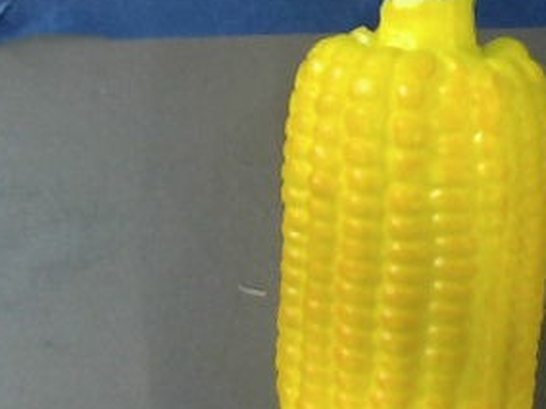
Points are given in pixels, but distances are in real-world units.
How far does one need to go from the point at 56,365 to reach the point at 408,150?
3.97 inches

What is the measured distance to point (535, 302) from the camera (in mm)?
163

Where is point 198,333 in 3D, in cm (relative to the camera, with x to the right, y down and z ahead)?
(-1.6, 2.8, 20.2)

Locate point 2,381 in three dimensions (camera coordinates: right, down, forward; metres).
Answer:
(-0.060, 0.039, 0.206)

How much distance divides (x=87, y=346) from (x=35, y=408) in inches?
0.74

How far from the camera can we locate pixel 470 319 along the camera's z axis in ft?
0.506

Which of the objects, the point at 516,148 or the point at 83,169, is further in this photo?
the point at 83,169

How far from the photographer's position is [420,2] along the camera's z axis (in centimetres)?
15.5

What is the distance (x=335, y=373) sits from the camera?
0.162 m

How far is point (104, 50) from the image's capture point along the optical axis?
0.616 feet

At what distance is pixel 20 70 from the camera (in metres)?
0.189

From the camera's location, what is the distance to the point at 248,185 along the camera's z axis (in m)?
0.194

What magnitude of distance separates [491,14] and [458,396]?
79 millimetres

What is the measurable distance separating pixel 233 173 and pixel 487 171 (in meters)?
0.063

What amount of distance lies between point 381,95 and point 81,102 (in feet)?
0.236

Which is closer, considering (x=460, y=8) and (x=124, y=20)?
(x=460, y=8)

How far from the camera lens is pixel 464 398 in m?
0.158

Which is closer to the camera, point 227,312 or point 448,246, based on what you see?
point 448,246

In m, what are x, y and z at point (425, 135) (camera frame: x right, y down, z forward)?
(0.025, -0.011, 0.147)

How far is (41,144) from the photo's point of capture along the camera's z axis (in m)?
0.193
